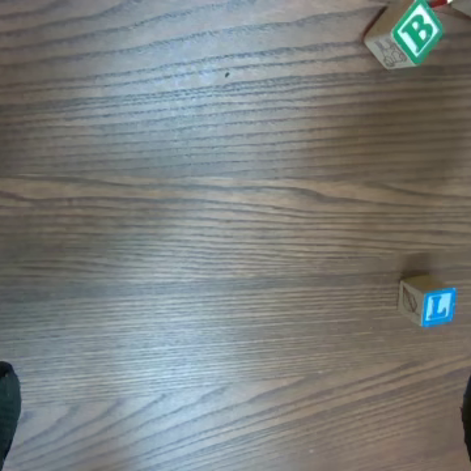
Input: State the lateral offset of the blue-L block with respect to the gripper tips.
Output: Maybe 16.2 cm right.
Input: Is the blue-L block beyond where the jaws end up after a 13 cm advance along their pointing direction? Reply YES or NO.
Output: YES
